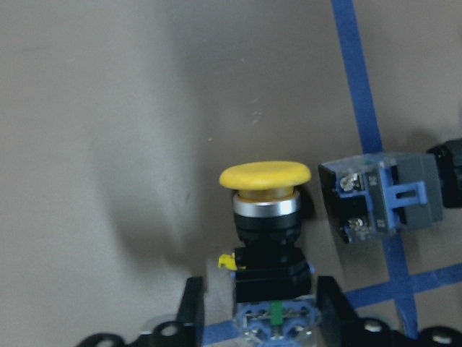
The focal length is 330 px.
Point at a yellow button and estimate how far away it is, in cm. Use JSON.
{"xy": [260, 175], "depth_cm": 12.6}
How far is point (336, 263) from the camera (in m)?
0.169
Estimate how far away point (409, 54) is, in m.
0.161
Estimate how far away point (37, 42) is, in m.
0.154
